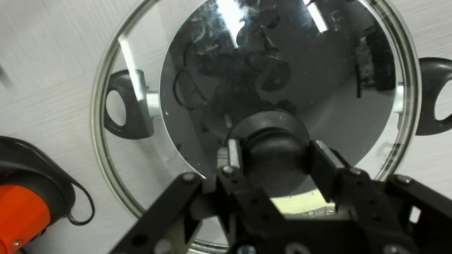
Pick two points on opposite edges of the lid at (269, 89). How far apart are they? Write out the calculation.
Actual size ≈ 25.3 cm
Endpoints: (91, 116), (418, 67)
Size in the image = sqrt((418 - 91)^2 + (116 - 67)^2) = 331 px
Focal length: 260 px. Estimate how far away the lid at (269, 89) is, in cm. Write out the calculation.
Depth = focal length * actual size / size in the image = 260 * 25.3 / 331 = 19.9 cm
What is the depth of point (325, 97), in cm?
20.7
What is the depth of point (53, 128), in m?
0.440
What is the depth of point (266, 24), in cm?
18.8
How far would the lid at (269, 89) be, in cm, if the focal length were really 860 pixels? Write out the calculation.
Depth = focal length * actual size / size in the image = 860 * 25.3 / 331 = 65.7 cm
